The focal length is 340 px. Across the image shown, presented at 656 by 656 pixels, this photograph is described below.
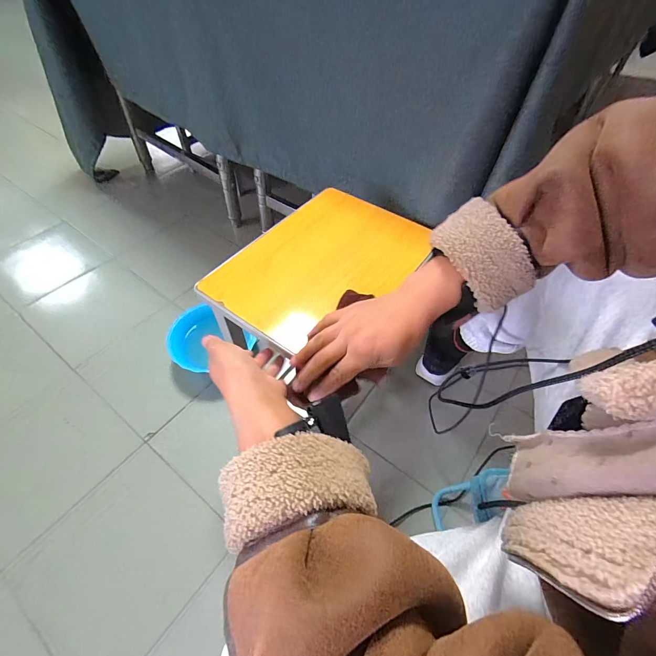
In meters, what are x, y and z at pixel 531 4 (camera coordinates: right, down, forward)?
(0.281, -0.446, 0.474)

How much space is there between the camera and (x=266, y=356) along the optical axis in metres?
0.44

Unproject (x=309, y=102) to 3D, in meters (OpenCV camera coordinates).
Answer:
(-0.035, -0.422, 0.643)

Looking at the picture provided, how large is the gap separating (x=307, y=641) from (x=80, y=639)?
2.267 feet

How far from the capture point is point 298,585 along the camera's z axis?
17.2 cm

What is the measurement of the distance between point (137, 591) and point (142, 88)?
3.927 ft

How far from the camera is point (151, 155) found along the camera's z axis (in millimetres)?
1446

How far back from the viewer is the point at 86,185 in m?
1.36

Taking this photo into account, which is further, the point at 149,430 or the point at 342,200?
the point at 149,430

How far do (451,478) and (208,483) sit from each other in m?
0.52

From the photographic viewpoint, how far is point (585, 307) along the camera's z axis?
0.48 metres

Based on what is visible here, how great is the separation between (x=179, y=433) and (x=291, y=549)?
2.237 ft

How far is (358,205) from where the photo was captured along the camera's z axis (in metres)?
0.60

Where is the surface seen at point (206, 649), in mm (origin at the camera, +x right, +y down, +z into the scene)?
(-200, 529, 566)

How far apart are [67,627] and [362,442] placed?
604 mm

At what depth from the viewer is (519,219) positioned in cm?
31.1

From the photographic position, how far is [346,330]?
36.6cm

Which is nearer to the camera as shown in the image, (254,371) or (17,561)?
(254,371)

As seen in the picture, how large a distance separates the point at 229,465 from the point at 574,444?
0.24m

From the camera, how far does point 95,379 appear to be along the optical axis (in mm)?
886

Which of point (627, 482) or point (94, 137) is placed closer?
point (627, 482)

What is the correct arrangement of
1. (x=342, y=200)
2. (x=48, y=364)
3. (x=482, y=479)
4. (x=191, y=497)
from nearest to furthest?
1. (x=482, y=479)
2. (x=342, y=200)
3. (x=191, y=497)
4. (x=48, y=364)

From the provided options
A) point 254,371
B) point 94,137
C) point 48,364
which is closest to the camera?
point 254,371
